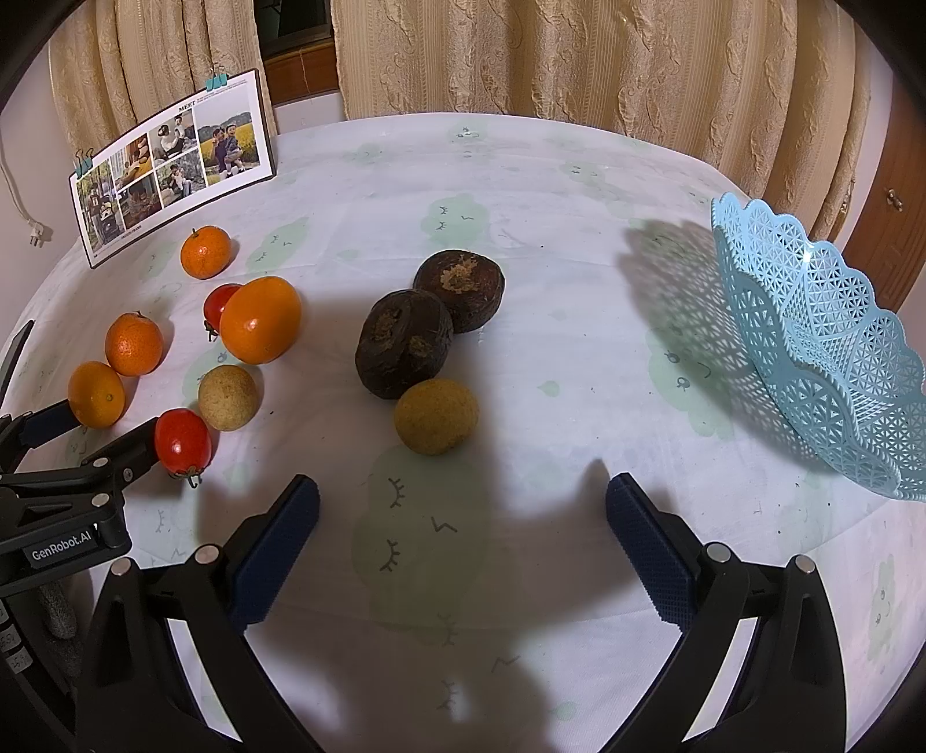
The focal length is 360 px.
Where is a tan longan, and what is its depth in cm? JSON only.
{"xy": [436, 416], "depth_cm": 11.1}
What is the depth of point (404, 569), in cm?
9.9
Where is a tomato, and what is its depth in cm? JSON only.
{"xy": [183, 441], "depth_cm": 10.3}
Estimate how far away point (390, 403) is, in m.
0.135
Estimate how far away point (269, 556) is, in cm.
7.1
